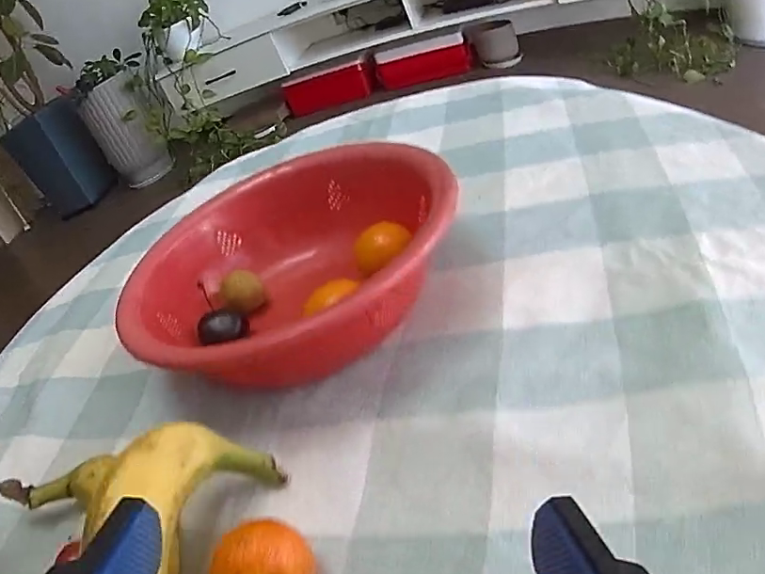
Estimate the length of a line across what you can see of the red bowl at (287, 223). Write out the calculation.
Actual span ≈ 17.0 cm
Opposite edges: (141, 360), (456, 180)
Span in the image = sqrt((456 - 141)^2 + (360 - 180)^2) = 363 px
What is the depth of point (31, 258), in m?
2.313
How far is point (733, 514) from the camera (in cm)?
15.5
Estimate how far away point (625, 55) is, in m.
1.490
